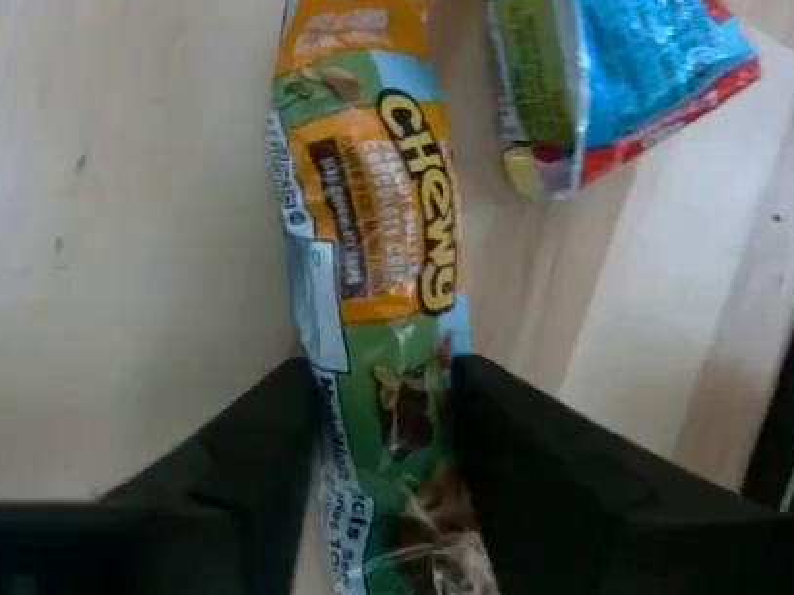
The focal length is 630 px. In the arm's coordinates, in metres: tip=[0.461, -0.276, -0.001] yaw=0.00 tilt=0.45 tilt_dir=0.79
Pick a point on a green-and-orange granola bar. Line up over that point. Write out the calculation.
Green-and-orange granola bar: pixel (374, 291)
Going straight down, the gripper lands at: (390, 387)
Offset right in the image ≈ -0.012 m
Offset up in the image ≈ 0.018 m
Image right, in the arm's axes = (cos(yaw), sin(yaw)) = (cos(0.00), sin(0.00)) = (1.000, 0.000)
Image up, in the arm's axes = (-sin(yaw), cos(yaw)) = (0.000, 1.000)
Move = offset right × image right + offset up × image up = -0.012 × (1.000, 0.000) + 0.018 × (0.000, 1.000) = (-0.012, 0.018) m
New position = tip + move = (0.461, -0.276) + (-0.012, 0.018) = (0.449, -0.258) m
Distance to move = √((-0.012)² + 0.018²) = 0.022 m
Lined up before the move (within 0.02 m)? 0.022 ≥ 0.02, so no
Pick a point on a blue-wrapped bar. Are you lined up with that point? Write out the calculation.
Blue-wrapped bar: pixel (609, 30)
Going straight down, the gripper lands at: (390, 387)
Offset right in the image ≈ 0.021 m
Offset up in the image ≈ 0.054 m
Image right, in the arm's axes = (cos(yaw), sin(yaw)) = (cos(0.00), sin(0.00)) = (1.000, 0.000)
Image up, in the arm's axes = (-sin(yaw), cos(yaw)) = (0.000, 1.000)
Move = offset right × image right + offset up × image up = 0.021 × (1.000, 0.000) + 0.054 × (0.000, 1.000) = (0.021, 0.054) m
New position = tip + move = (0.461, -0.276) + (0.021, 0.054) = (0.482, -0.222) m
Distance to move = √(0.021² + 0.054²) = 0.058 m
Lined up (within 0.02 m)? 0.058 ≥ 0.02, so no
